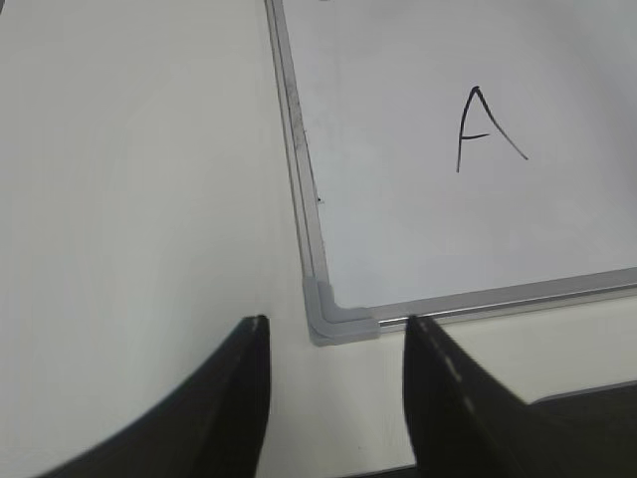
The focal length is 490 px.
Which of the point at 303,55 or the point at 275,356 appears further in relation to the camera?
the point at 303,55

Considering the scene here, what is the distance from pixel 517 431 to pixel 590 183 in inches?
14.87

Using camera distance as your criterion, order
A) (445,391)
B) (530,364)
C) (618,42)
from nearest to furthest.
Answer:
(445,391), (530,364), (618,42)

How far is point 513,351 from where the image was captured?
1.087ft

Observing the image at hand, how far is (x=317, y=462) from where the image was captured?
0.303 m

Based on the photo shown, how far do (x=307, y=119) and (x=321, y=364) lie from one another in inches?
8.88

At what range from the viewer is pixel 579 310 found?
343mm

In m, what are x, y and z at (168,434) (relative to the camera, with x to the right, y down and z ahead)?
(-0.022, 0.031, 0.072)

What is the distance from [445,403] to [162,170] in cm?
38.8

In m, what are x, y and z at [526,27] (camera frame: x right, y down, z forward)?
(0.208, -0.195, 0.495)

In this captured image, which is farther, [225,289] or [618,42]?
[618,42]

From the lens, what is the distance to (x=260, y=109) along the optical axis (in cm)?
46.2

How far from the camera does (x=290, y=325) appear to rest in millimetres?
349

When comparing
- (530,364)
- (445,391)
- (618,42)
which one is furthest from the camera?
(618,42)

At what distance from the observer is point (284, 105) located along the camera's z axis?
1.517 feet

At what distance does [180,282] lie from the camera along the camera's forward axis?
1.223ft

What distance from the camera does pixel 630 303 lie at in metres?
0.344

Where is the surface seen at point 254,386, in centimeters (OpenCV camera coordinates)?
(-1.3, 3.4, 10.2)

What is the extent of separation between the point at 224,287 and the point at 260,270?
2.9 cm

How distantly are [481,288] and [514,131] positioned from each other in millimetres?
155

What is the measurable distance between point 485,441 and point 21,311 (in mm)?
388

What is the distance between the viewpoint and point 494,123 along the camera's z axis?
1.419 feet

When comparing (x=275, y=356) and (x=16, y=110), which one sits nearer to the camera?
(x=275, y=356)
